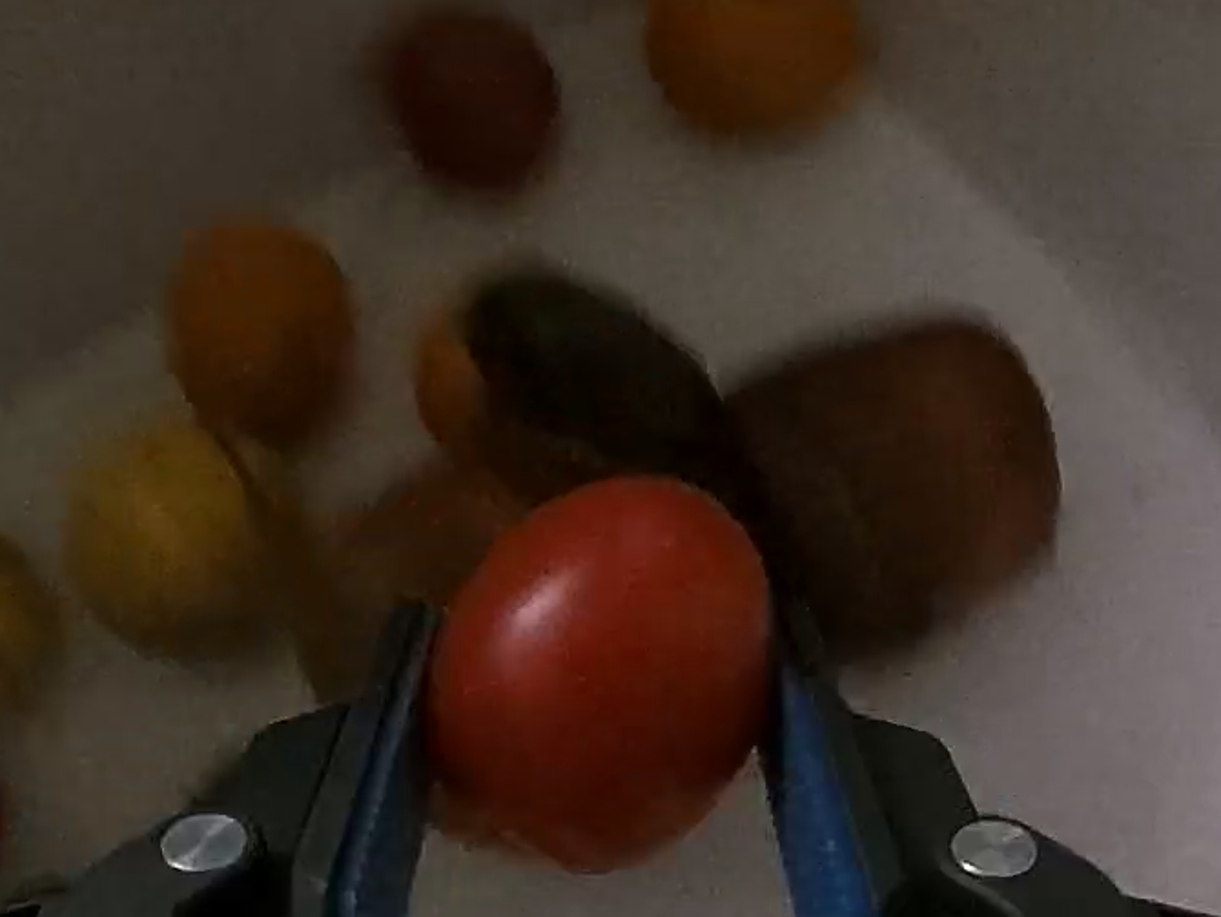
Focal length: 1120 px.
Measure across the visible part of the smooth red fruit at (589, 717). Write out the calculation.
Actual size: about 4.0 cm
Endpoints: (543, 857), (669, 480)
Size in the image = sqrt((669 - 543)^2 + (857 - 480)^2) = 397 px
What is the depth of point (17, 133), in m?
0.200
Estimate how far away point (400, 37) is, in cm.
24.1
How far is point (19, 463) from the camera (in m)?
0.242
